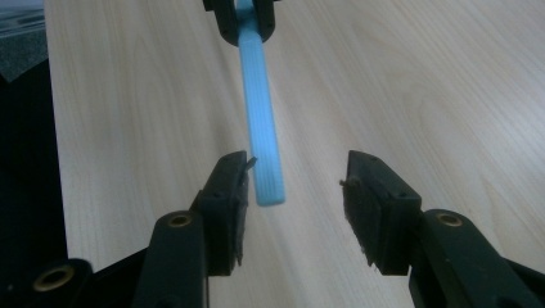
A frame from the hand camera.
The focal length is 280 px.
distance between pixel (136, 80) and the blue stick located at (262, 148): 136 mm
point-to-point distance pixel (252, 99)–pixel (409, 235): 93 mm
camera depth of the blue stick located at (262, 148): 124 mm
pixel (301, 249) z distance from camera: 165 mm
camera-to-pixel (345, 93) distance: 213 mm
